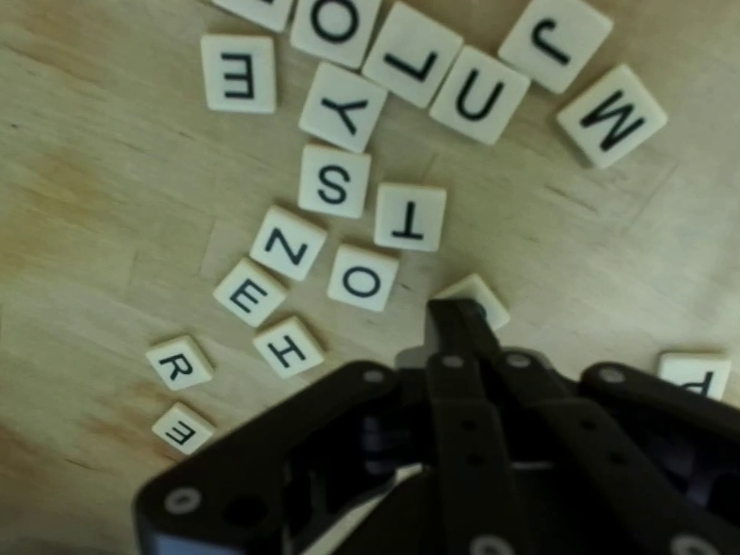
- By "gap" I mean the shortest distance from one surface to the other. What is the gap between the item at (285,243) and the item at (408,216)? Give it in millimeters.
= 15
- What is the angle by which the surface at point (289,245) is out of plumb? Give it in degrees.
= 89
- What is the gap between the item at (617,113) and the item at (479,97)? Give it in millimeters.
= 10
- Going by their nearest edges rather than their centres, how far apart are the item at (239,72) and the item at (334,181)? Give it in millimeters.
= 12
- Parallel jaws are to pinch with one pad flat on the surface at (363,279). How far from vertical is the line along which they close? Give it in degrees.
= 0
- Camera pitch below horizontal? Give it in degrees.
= 59
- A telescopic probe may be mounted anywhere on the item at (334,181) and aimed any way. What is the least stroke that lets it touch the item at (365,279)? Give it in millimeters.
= 10
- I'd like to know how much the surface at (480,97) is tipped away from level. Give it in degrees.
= 1
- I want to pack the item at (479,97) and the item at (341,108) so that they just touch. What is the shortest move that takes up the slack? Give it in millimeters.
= 12
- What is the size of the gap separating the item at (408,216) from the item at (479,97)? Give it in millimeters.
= 17
